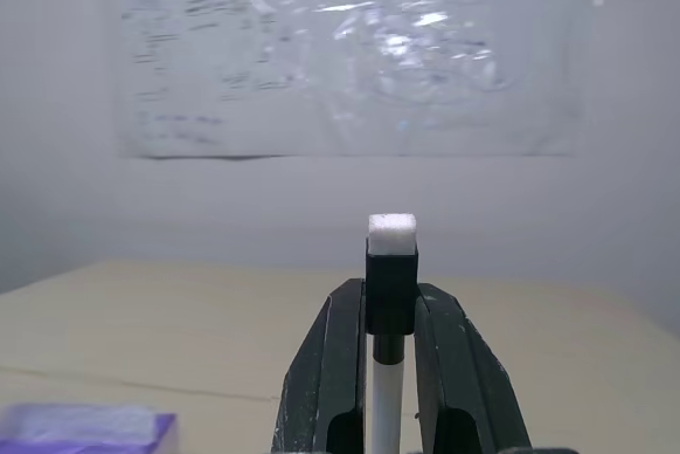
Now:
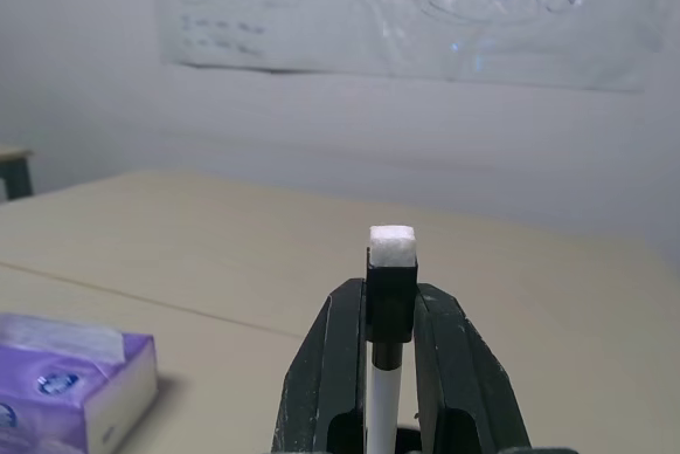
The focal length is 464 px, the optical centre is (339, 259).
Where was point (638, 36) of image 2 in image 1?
[559, 108]
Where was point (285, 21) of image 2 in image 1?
[242, 112]
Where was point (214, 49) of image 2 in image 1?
[173, 141]
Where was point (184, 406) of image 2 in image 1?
out of view
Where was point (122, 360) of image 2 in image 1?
[153, 441]
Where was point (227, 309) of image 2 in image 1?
[229, 386]
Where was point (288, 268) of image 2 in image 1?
[280, 341]
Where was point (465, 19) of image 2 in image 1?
[409, 101]
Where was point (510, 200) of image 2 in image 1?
[470, 260]
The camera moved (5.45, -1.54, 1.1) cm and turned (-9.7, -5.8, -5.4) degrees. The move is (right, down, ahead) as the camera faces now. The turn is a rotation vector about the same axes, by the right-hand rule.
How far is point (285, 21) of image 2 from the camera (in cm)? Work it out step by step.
Same point in image 1: (242, 112)
Lens distortion: small
Corrected for the turn = (242, 112) rotated by (9.7, 5.8, 5.4) degrees = (304, 16)
Shift in x = 304 - 285 = 19 px
Pixels from centre = 304 - 339 = -35 px
Depth = (focal length · move right - pixels from centre · move ahead) / shift = (464 · 5.45 - (-35) · 1.1) / 19 = (2528.8 - (-38.5)) / 19 = 2567.3 / 19 = 135.1 cm
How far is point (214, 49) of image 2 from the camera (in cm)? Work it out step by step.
Same point in image 1: (173, 141)
Lens distortion: small
Corrected for the turn = (173, 141) rotated by (9.7, 5.8, 5.4) degrees = (232, 44)
Shift in x = 232 - 214 = 18 px
Pixels from centre = 232 - 339 = -107 px
Depth = (focal length · move right - pixels from centre · move ahead) / shift = (464 · 5.45 - (-107) · 1.1) / 18 = (2528.8 - (-117.7)) / 18 = 2646.5 / 18 = 147.0 cm
